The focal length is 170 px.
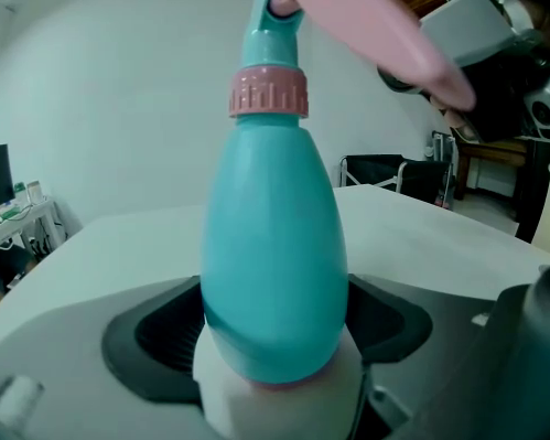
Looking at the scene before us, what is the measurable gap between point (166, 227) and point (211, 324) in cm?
28.3

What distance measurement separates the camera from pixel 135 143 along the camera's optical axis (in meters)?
0.77

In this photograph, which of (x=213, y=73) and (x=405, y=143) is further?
(x=405, y=143)

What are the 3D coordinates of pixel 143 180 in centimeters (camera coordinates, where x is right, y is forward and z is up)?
(-84.3, 88.3, 23.2)

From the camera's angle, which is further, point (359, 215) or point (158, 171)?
point (158, 171)

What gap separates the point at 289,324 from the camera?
56 millimetres

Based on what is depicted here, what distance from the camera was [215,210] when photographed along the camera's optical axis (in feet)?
0.20

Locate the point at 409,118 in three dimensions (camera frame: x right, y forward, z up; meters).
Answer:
(1.407, 1.236, 1.009)

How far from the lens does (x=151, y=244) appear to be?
238 millimetres

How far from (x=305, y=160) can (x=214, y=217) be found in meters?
0.04

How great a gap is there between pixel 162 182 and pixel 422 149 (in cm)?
257.9

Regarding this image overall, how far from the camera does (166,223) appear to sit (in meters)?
0.31

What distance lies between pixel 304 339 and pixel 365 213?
292 millimetres

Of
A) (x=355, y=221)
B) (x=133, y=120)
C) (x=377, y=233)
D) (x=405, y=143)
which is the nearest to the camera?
(x=377, y=233)

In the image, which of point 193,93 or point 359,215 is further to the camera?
point 193,93

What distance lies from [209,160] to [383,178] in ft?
3.46

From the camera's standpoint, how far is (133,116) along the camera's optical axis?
69.8 centimetres

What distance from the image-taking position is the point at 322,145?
1098 mm

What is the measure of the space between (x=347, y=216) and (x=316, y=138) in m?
0.97

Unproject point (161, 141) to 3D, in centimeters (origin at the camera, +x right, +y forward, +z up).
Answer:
(-69.4, 82.1, 45.7)

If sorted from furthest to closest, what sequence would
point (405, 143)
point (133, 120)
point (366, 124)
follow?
point (405, 143) > point (366, 124) > point (133, 120)

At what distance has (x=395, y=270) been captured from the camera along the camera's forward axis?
0.506 ft

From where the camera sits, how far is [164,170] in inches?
35.43
